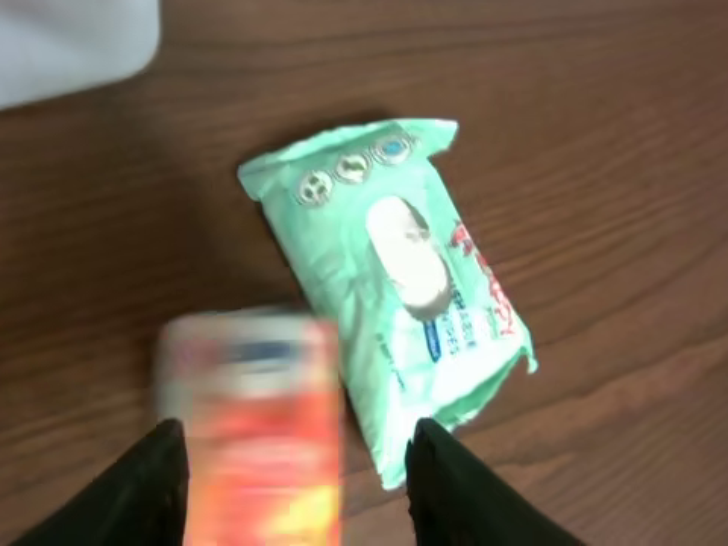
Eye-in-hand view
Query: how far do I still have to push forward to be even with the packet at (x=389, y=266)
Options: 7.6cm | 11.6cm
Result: 7.6cm
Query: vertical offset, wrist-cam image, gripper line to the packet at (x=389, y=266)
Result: 0.3cm up
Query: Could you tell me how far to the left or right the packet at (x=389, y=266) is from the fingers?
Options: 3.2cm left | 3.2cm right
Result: 3.2cm right
